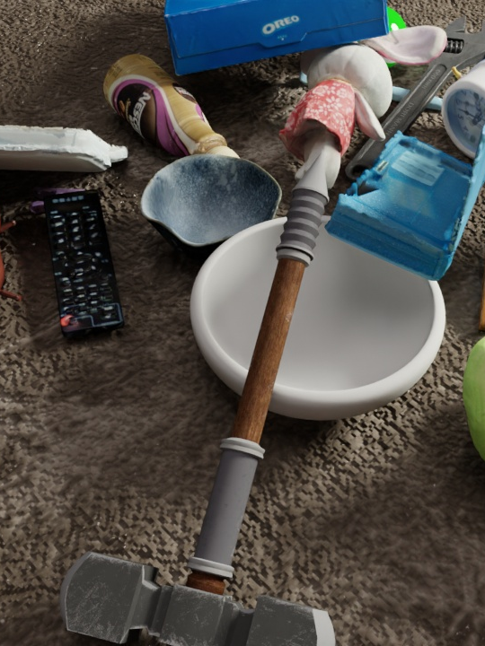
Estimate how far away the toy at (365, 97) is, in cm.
75.4
